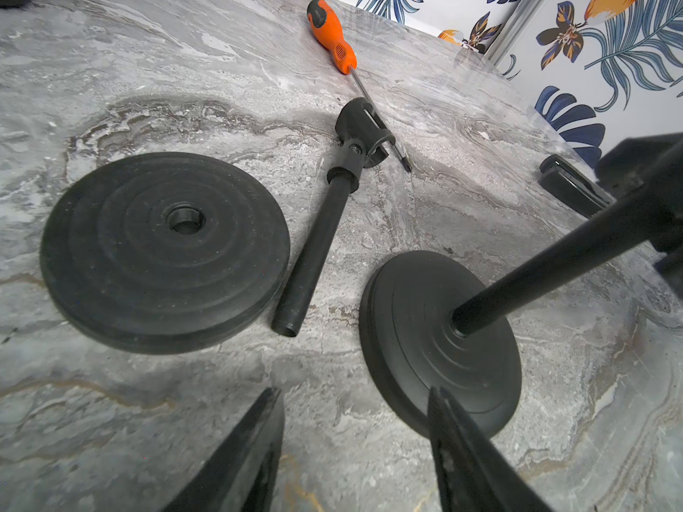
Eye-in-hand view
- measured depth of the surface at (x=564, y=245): 10.8 centimetres
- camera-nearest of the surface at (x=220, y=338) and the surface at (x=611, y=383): the surface at (x=220, y=338)
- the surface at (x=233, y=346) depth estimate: 14.5 centimetres
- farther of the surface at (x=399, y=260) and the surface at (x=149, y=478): the surface at (x=399, y=260)
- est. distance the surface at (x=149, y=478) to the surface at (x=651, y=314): 46.9 centimetres
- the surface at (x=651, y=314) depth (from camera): 30.9 centimetres
